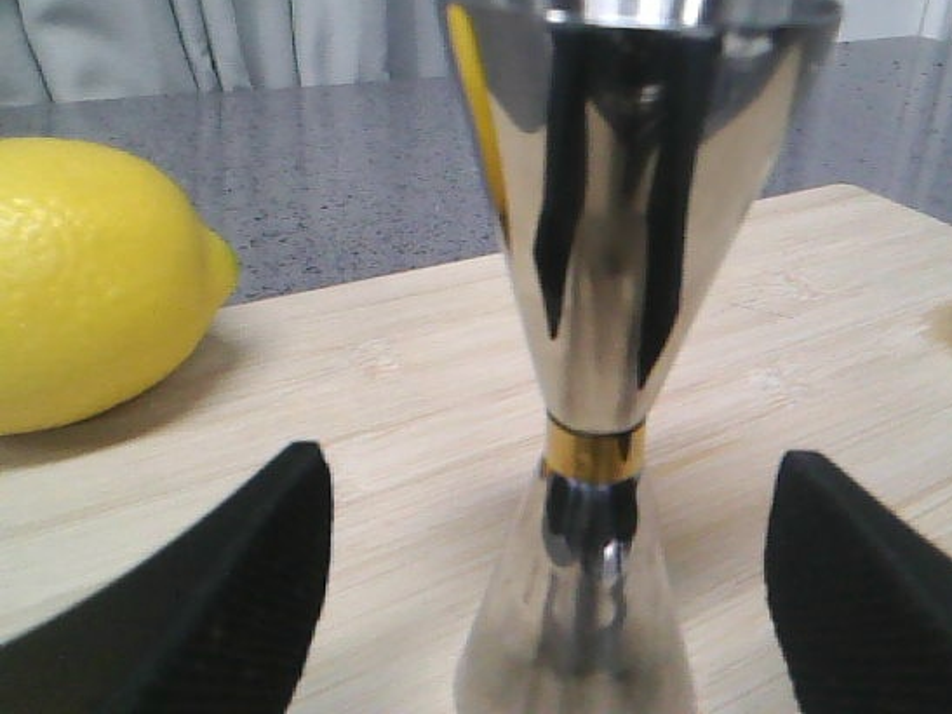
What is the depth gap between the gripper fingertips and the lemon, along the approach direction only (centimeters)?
7.4 cm
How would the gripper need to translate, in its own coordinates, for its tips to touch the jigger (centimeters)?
0.7 cm right, 5.8 cm up, 1.4 cm back
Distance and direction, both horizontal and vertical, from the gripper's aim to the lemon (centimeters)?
9.2 cm left, 0.4 cm up
